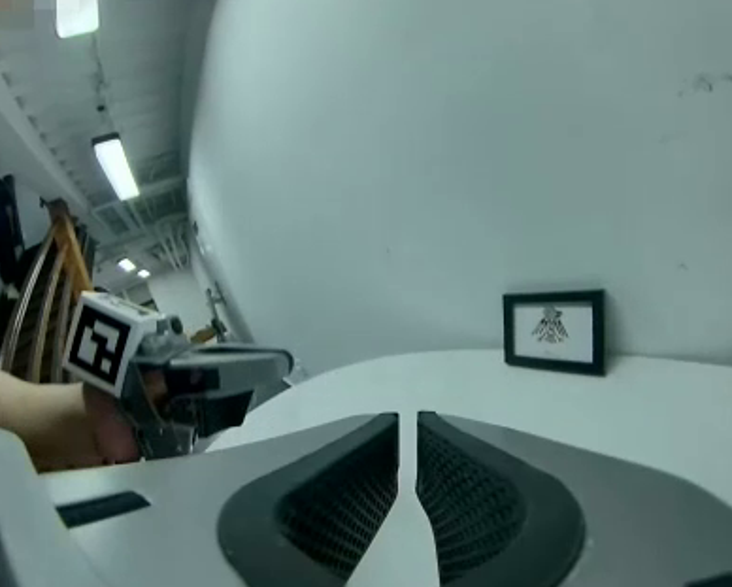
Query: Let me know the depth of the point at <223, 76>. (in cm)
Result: roughly 97.0cm
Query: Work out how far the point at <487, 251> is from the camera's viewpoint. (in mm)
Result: roughly 416mm
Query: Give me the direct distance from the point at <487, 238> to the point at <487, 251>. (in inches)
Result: roughly 0.9in
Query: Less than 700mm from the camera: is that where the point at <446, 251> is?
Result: yes
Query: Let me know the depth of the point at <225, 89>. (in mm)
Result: roughly 995mm
